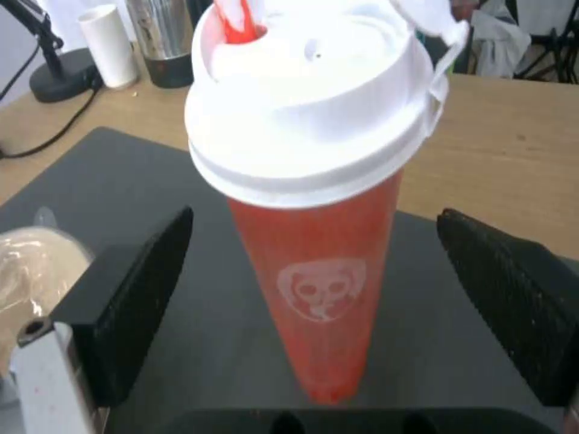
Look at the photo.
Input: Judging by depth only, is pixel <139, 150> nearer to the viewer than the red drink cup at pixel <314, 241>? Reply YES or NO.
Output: NO
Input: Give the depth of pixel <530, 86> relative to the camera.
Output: About 16.2 in
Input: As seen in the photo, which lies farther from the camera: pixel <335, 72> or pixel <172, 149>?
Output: Pixel <172, 149>
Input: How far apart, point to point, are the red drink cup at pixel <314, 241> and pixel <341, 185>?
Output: About 1.0 in
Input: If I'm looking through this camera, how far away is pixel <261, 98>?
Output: About 3.2 in
